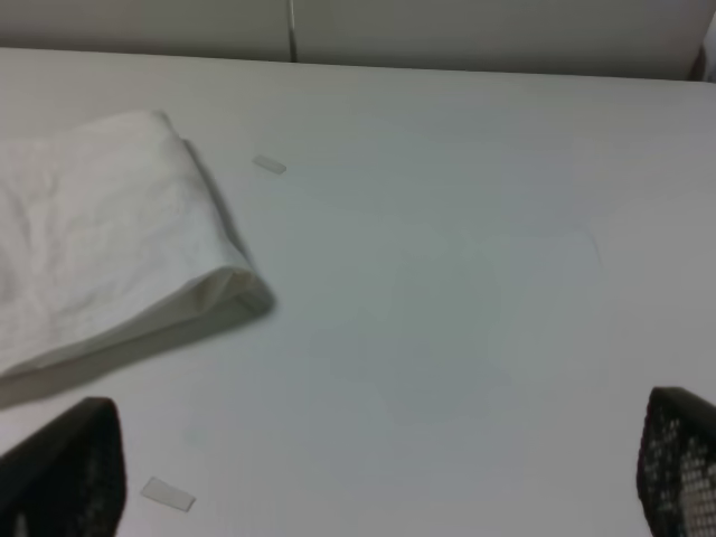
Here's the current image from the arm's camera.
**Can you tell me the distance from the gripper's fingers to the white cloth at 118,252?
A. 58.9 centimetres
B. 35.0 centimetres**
B

